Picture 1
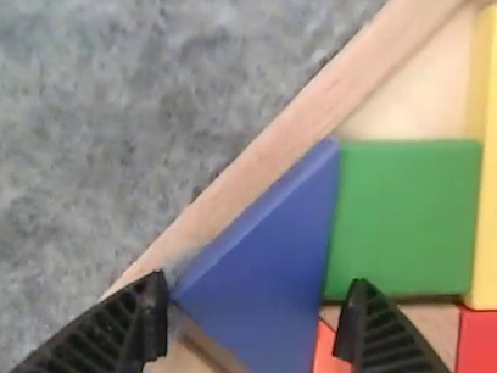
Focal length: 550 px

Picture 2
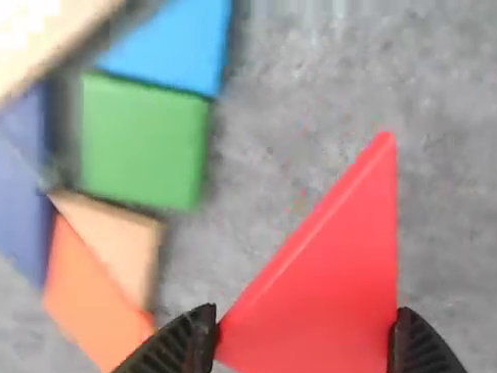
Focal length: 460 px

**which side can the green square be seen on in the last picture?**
left

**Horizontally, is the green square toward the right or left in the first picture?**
right

